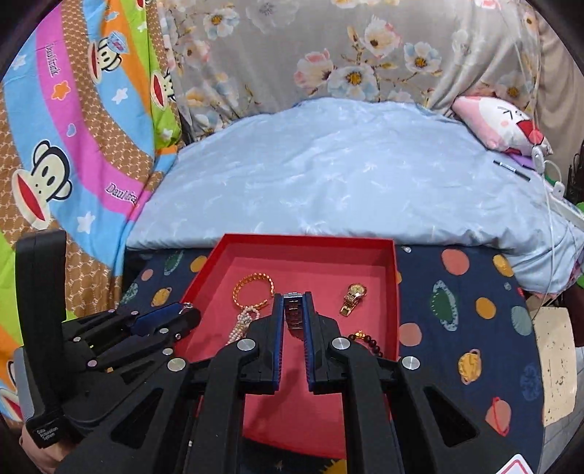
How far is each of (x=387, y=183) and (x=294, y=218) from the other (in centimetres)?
19.6

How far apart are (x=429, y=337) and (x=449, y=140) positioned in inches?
27.07

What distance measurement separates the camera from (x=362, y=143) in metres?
0.56

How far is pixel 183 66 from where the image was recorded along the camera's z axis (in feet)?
2.35

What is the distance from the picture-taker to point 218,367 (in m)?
0.06

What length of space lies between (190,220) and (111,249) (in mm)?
214

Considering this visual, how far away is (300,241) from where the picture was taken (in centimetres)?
30.0

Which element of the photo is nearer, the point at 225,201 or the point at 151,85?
the point at 225,201

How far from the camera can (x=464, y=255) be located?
0.27m

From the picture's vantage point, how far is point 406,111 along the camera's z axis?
0.74 m

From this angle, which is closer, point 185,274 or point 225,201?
point 185,274

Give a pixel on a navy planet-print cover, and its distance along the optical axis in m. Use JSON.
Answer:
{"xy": [456, 314], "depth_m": 0.215}

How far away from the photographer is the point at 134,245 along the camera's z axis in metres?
0.40

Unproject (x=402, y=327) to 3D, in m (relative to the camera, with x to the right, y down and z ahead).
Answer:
(0.123, 0.093, 0.222)

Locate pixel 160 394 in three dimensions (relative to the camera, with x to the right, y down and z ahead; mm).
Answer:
(-41, 47, 50)

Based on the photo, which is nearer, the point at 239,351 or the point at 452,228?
the point at 239,351

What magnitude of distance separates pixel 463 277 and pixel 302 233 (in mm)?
243

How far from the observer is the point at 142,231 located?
1.354 feet

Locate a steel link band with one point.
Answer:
(293, 314)
